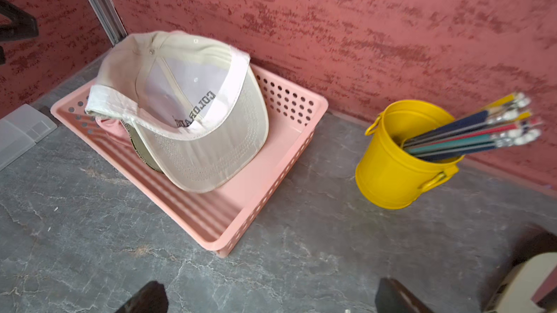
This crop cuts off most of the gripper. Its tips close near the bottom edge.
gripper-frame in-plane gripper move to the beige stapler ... right 30.2cm, then down 15.8cm
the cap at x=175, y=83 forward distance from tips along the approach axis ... 34.1cm
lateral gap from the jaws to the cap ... left 15.7cm
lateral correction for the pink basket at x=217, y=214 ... left
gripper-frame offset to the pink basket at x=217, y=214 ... left 7.4cm, then down 12.7cm, then forward 20.5cm
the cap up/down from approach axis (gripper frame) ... up 1.9cm
